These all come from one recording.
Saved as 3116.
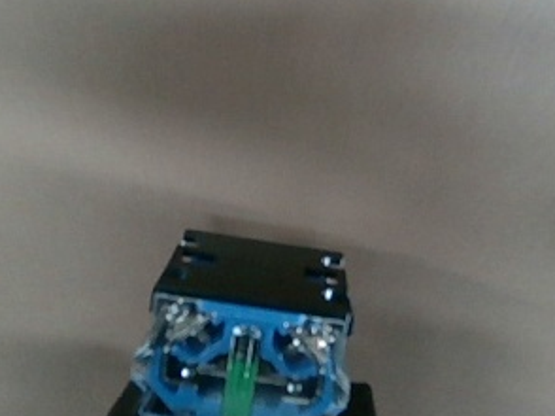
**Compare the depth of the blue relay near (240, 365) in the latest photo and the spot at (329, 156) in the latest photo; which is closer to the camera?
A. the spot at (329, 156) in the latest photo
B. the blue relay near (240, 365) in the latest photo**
B

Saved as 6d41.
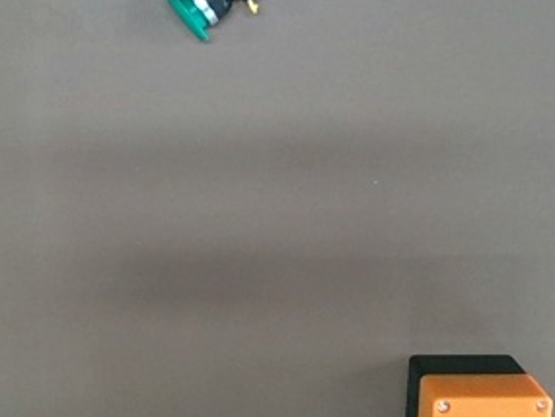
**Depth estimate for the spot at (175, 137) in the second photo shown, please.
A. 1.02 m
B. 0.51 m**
B

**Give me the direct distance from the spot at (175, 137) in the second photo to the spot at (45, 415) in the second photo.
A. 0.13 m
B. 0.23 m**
B

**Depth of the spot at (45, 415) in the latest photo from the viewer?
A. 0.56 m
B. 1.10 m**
A

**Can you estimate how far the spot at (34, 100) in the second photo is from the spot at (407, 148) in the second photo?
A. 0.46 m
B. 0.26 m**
B

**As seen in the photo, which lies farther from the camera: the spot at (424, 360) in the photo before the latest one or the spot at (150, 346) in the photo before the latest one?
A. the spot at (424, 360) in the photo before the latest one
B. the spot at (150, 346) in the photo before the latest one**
A

